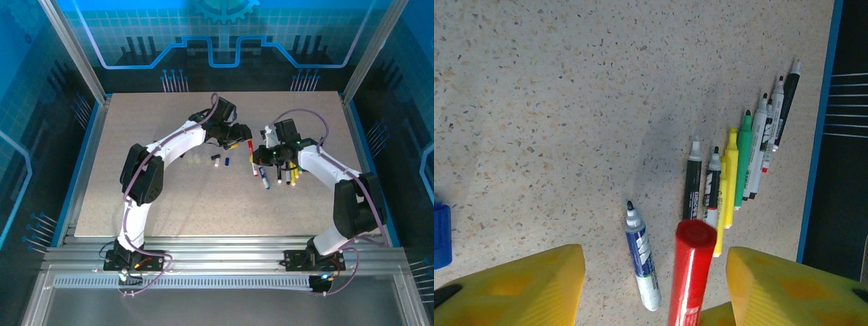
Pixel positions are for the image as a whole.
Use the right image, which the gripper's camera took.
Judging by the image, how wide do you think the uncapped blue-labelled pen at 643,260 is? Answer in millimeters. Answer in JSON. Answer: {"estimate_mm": 18}
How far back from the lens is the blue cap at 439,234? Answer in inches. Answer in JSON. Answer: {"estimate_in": 5.6}
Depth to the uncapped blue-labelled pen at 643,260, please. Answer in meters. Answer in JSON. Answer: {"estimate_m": 0.235}
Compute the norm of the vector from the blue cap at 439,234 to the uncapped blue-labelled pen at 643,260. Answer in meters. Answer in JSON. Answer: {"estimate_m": 0.150}
